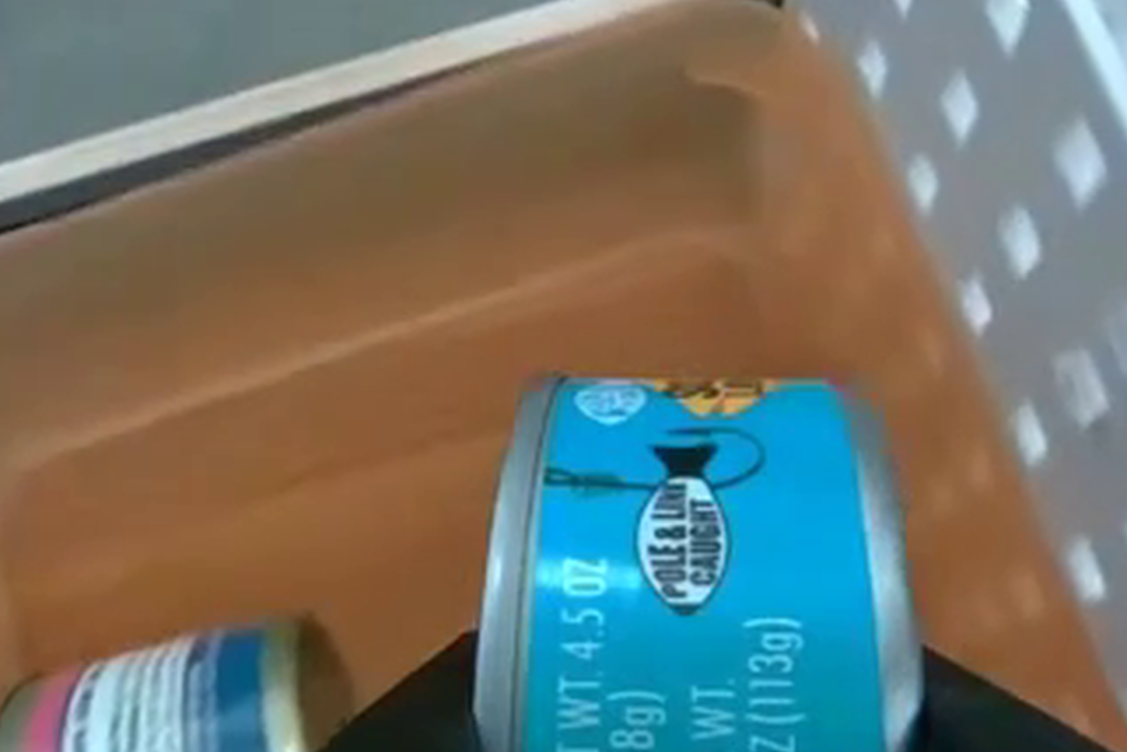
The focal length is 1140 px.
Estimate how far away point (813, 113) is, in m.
0.192
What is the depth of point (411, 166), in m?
0.201
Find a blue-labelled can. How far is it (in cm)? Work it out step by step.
Position in the image: (698, 648)
Opposite edges: (481, 734), (908, 734)
Span in pixels = 908 - 481 = 427 px
True span ~ 3.2 cm
Depth = focal length * true span / span in pixels = 1140 * 3.2 / 427 = 8.5 cm
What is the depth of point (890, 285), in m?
0.189
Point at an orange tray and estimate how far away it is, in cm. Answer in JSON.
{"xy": [124, 431], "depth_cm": 23.6}
